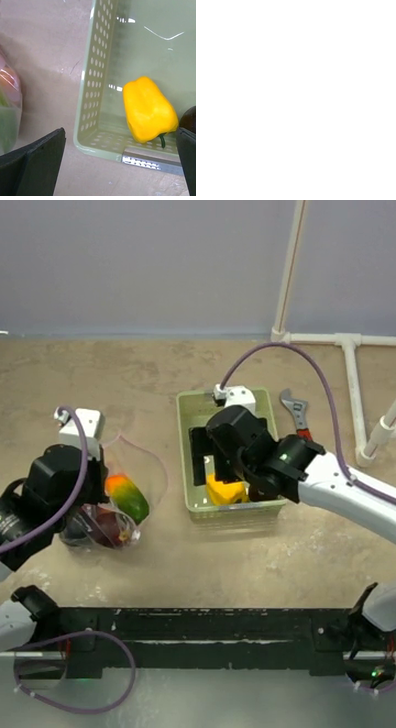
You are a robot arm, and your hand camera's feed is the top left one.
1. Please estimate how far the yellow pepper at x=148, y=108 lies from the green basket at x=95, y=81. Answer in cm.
Just about 8.5 cm.
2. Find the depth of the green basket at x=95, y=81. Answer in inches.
The green basket at x=95, y=81 sits about 10.6 in away.
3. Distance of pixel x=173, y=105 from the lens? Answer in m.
Roughly 0.283 m from the viewpoint.
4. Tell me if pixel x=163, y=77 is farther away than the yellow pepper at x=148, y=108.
Yep
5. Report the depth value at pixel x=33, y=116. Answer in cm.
Approximately 35.2 cm.
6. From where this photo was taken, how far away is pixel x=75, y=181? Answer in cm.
It's 33.4 cm away.
